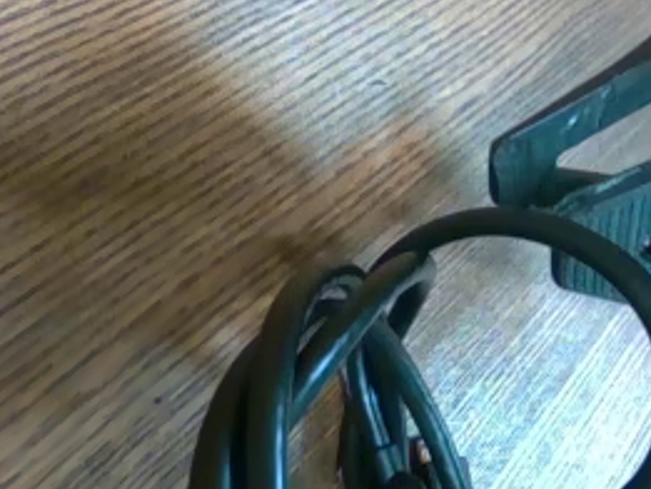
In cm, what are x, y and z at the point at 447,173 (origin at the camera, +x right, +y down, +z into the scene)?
(3.3, -1.9, 22.4)

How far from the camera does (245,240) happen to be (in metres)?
0.173

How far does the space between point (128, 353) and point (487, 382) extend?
0.361ft

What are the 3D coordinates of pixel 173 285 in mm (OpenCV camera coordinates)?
(-30, 8, 159)

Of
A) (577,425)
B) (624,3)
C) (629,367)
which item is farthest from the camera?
(624,3)

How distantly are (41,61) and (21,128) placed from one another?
1.4 cm

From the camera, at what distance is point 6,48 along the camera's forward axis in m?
0.144

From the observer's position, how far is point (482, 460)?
8.45 inches

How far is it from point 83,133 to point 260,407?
0.075m

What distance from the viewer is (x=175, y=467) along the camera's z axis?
152 millimetres

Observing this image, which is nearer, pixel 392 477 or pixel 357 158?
pixel 392 477

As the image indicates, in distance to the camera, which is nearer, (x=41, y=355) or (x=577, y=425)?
(x=41, y=355)

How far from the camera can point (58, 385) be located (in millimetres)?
139

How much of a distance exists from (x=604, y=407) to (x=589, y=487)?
27mm

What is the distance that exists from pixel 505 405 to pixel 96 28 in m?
0.144

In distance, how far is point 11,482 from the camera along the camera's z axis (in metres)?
0.131

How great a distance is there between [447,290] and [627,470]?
3.96 inches

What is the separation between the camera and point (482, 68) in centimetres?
24.2

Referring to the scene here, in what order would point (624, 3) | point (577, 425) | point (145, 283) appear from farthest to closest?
1. point (624, 3)
2. point (577, 425)
3. point (145, 283)

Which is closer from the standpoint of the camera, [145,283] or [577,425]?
[145,283]

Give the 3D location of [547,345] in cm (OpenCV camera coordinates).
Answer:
(6.6, 3.0, 24.3)

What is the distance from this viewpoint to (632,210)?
14.9 centimetres

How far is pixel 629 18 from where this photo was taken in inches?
12.27
